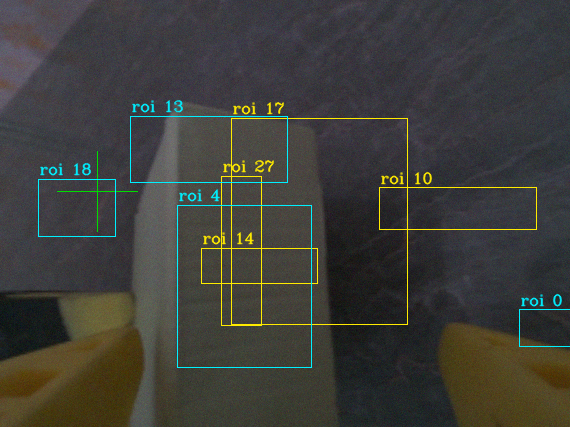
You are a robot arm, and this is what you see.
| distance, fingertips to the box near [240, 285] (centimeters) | 2.4 |
